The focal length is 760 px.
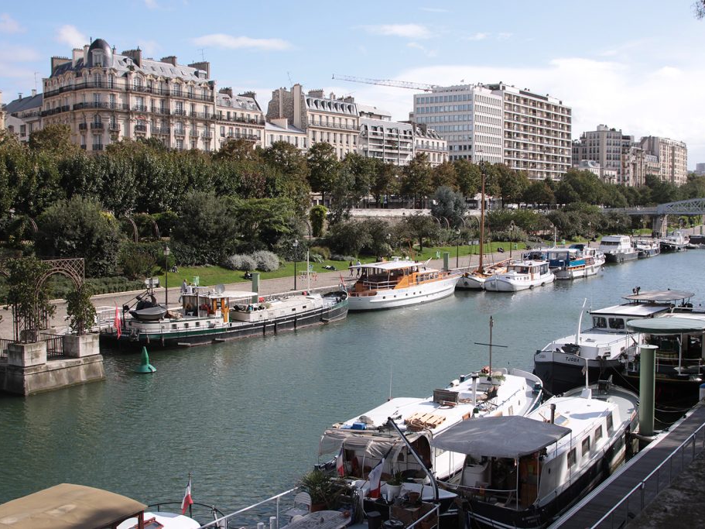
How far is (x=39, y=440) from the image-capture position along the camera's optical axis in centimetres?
2354

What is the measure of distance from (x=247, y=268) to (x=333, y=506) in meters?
41.4

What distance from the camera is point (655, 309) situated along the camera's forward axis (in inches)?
1328

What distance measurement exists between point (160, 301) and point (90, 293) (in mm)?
13056

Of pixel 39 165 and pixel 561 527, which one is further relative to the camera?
pixel 39 165

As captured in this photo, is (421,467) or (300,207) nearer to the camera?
(421,467)

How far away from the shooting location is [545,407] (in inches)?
767

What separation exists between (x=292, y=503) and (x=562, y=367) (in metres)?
13.2

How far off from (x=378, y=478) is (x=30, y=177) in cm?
4504

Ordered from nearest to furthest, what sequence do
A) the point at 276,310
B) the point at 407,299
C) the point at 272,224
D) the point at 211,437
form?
the point at 211,437 < the point at 276,310 < the point at 407,299 < the point at 272,224

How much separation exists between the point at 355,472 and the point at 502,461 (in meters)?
3.40

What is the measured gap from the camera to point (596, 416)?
19171 millimetres

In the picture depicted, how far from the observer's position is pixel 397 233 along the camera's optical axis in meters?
70.4

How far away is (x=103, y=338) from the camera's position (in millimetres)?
35689

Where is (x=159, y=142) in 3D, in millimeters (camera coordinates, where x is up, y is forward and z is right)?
(12702, 79752, -20132)

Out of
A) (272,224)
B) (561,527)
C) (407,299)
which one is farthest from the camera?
(272,224)

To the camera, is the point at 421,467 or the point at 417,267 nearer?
the point at 421,467

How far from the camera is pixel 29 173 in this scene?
53.1m

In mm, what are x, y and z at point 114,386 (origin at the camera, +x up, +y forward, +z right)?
(-4698, 29543, -9184)

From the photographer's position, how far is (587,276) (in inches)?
2805

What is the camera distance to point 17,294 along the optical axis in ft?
96.6

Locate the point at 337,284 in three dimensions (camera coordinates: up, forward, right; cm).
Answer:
(-142, 5378, -104)

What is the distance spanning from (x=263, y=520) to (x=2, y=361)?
16.2 meters
